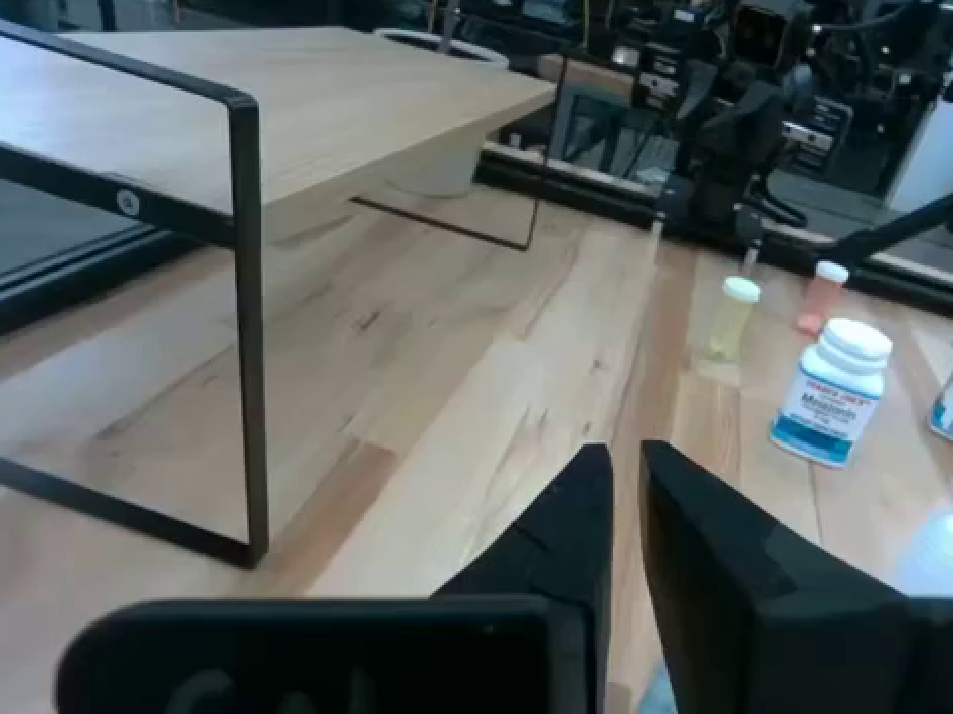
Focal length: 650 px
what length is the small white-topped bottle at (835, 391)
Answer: About 88 mm.
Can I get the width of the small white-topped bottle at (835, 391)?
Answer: 46 mm or so.
